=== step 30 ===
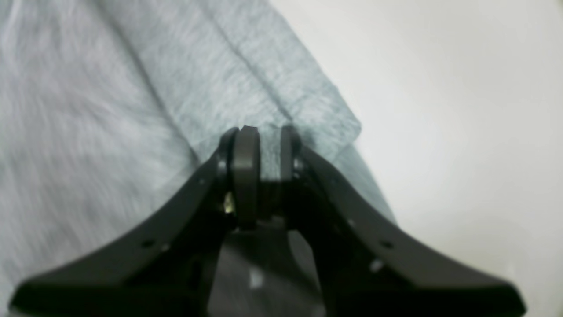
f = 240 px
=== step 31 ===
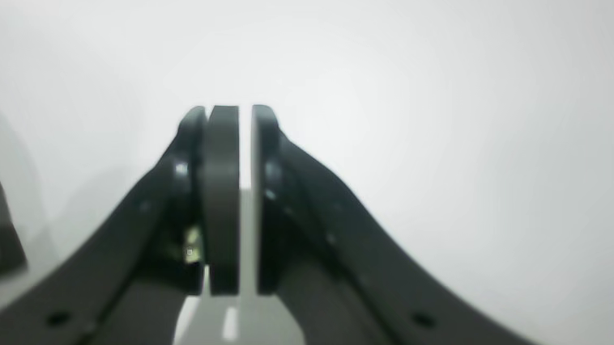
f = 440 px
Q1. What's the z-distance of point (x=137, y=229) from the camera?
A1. around 75 mm

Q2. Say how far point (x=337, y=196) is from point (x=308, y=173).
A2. around 8 mm

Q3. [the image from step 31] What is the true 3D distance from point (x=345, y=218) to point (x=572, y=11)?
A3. around 167 mm

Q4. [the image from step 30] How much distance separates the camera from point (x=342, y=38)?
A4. around 112 mm

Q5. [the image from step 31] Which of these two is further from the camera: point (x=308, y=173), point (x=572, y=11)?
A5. point (x=572, y=11)

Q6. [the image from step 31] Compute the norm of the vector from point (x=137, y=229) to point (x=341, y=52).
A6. around 135 mm

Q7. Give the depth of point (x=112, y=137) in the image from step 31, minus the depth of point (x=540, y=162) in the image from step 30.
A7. 67 mm

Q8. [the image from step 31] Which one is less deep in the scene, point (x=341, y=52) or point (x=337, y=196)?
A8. point (x=337, y=196)

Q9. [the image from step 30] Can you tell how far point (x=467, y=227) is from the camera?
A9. around 113 mm

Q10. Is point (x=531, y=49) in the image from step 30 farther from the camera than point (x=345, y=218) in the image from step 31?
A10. yep

